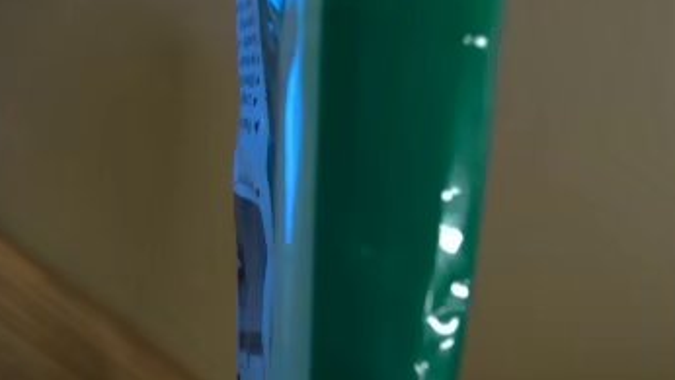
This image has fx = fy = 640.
The distance between the lens and the point at (x=100, y=320) is 30.1 cm.
Of the point at (x=597, y=69) and the point at (x=157, y=324), the one with the larger depth is the point at (x=157, y=324).
Measured from the camera, the point at (x=658, y=209) is 30.5 cm away.
From the viewpoint of this photo, the point at (x=123, y=238) is 28.4 cm away.
Between the point at (x=597, y=69) and the point at (x=100, y=320), the distance is 24.8 cm.
Between the point at (x=125, y=340) and the point at (x=32, y=199), the one that comes first in depth is the point at (x=32, y=199).
A string stretched from the point at (x=123, y=238) to the point at (x=32, y=199) would measure 4.2 cm.
